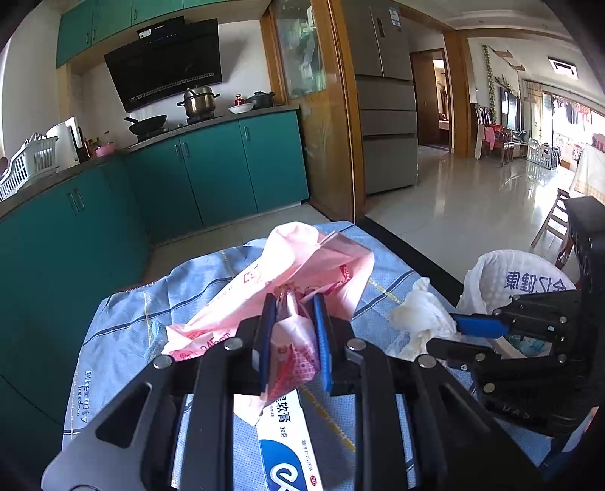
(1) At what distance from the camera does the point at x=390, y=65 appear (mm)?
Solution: 1329 mm
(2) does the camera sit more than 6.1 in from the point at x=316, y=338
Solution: no
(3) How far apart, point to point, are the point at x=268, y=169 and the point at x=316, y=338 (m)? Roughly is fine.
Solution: 1.65 m
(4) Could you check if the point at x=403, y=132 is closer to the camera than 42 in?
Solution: no
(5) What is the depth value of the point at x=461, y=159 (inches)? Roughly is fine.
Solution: 114 in
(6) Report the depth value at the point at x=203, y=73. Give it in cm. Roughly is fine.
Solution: 144 cm
